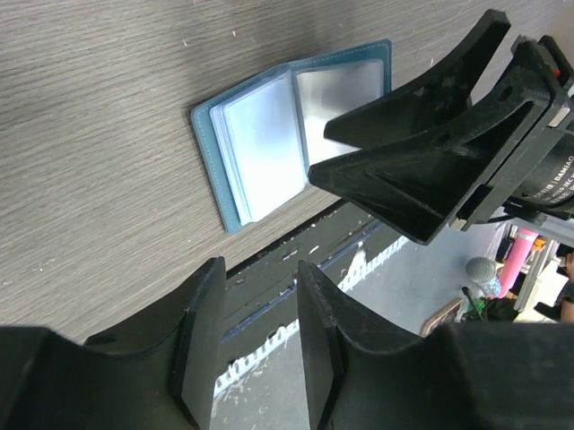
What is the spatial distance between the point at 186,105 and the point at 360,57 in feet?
0.481

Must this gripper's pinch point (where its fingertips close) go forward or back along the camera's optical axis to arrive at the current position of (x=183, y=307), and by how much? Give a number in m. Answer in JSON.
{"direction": "back", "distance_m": 0.057}

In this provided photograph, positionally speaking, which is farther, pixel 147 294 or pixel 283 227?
pixel 283 227

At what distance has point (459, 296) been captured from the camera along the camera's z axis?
0.834 metres

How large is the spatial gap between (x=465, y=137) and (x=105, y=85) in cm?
18.0

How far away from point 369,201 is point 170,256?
141mm

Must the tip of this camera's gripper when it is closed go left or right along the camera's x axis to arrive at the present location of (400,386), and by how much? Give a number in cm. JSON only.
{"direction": "right", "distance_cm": 2.5}

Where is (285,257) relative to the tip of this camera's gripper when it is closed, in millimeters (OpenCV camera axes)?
(9, 21, 214)

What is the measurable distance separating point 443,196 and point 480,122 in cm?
5.0

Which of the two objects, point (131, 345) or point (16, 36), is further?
point (16, 36)

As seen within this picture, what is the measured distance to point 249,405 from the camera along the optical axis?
0.417 meters

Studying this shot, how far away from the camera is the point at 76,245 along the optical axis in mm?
218

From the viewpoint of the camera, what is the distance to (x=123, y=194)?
0.227 meters

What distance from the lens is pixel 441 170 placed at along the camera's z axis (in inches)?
8.20

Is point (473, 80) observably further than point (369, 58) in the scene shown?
No

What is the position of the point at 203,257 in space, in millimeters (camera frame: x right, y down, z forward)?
(-64, 32, 291)

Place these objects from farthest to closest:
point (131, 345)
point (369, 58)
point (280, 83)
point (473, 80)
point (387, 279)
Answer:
point (387, 279) → point (369, 58) → point (280, 83) → point (473, 80) → point (131, 345)

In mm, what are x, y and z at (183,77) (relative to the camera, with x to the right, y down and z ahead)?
(-61, -81, 225)

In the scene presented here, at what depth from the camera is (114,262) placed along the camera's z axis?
24.0 cm

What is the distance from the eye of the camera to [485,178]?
0.192m

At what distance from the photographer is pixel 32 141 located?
0.183m

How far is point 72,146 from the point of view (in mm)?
196

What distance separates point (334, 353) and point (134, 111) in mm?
190

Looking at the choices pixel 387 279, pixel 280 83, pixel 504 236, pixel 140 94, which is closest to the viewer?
pixel 140 94

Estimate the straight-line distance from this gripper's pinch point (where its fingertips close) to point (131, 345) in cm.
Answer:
8.5

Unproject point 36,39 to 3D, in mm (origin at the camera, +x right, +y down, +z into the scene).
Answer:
(-114, -80, 168)

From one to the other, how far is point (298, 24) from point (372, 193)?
0.430 ft
